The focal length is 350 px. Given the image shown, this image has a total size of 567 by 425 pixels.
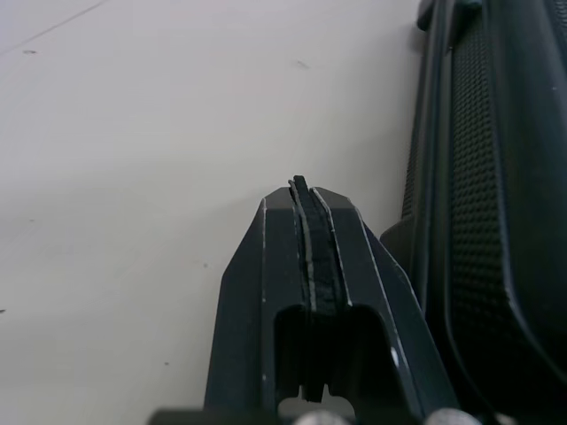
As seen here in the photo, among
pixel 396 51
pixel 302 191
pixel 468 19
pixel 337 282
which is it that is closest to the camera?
pixel 337 282

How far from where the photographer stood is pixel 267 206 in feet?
0.235

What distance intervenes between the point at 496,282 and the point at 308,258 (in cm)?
3.4

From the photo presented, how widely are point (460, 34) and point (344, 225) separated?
0.096 meters

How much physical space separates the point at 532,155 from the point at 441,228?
2.3 centimetres

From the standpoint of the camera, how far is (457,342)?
0.065 m

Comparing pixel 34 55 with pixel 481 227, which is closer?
pixel 481 227

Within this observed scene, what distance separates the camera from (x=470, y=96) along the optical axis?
0.316ft

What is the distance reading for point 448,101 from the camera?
0.104 m

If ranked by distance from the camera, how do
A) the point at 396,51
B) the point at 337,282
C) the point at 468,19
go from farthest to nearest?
the point at 396,51 → the point at 468,19 → the point at 337,282

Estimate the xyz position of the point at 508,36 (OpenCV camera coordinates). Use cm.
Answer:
(6.2, -4.7, 9.4)

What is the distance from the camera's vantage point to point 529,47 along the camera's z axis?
0.088 meters

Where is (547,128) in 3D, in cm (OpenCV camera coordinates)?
(5.5, -1.7, 7.2)

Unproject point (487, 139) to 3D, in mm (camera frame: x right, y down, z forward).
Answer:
(48, -17, 82)

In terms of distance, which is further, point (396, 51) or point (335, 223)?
point (396, 51)

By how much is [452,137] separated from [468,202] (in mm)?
26

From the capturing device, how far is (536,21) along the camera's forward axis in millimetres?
93

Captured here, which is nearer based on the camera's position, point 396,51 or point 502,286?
point 502,286

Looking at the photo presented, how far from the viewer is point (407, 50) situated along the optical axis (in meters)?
0.161

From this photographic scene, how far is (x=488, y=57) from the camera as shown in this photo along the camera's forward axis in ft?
0.317

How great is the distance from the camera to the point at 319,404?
0.217 feet
